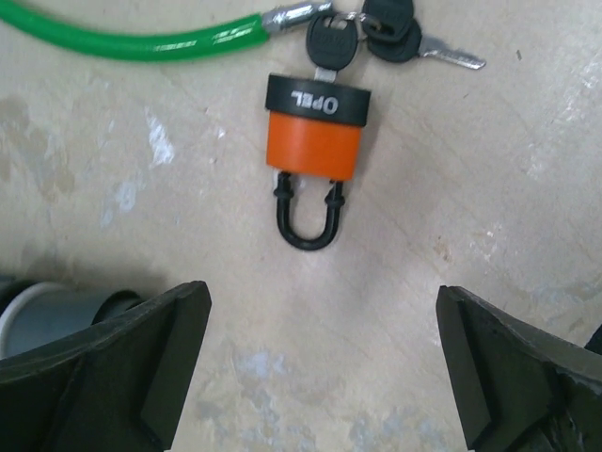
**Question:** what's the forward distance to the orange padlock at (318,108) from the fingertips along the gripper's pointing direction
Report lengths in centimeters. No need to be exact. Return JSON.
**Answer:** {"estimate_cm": 7}

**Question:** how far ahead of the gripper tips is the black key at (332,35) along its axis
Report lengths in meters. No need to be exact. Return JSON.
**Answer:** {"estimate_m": 0.10}

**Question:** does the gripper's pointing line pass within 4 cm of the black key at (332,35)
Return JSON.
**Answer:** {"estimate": false}

